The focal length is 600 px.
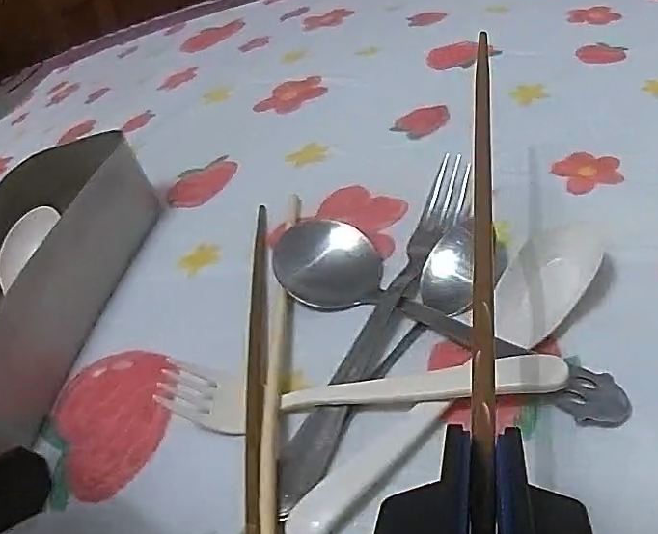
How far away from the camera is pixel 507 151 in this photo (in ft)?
0.962

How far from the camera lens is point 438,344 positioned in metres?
0.217

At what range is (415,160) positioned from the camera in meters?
0.313

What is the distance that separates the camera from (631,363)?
0.181 m

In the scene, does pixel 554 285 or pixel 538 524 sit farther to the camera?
pixel 554 285

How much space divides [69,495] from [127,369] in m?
0.066

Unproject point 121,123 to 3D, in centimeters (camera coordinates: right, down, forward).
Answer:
(-19.9, -13.1, 52.1)

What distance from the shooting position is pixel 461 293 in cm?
21.9

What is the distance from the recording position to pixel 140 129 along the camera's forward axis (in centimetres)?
49.1

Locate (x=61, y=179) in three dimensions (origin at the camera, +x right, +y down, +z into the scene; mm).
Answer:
(-191, -61, 385)

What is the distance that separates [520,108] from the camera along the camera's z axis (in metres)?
0.323

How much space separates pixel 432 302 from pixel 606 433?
0.083 meters

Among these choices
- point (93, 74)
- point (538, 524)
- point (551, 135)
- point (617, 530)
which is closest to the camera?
point (538, 524)

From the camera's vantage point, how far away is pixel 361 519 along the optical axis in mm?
175

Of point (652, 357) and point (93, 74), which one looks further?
point (93, 74)

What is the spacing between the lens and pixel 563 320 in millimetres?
204

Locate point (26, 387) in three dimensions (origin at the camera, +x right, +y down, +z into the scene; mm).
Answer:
(-147, 52, 253)

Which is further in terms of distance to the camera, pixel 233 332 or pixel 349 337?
pixel 233 332

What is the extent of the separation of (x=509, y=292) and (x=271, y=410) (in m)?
0.099

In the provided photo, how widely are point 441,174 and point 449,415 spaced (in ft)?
0.464

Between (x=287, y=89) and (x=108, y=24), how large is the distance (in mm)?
1370

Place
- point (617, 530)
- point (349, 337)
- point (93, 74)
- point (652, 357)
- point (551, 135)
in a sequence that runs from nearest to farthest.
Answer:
point (617, 530)
point (652, 357)
point (349, 337)
point (551, 135)
point (93, 74)

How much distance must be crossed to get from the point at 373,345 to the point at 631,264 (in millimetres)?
107
